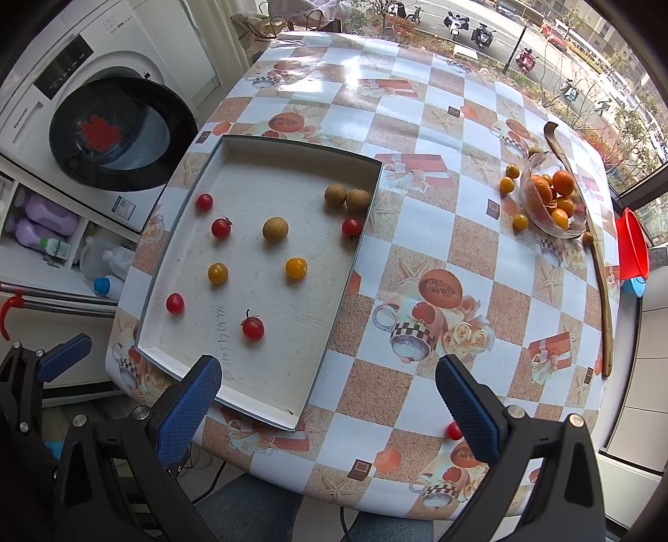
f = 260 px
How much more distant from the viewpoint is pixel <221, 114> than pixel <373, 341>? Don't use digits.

Seven centimetres.

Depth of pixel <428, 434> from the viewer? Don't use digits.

Twenty-three centimetres.

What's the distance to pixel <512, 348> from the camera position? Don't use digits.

Twenty-four centimetres.

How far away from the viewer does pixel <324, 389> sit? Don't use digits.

Twenty-five centimetres.

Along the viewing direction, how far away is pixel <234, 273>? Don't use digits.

Twenty-seven centimetres.

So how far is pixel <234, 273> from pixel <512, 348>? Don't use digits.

Thirty-four centimetres.

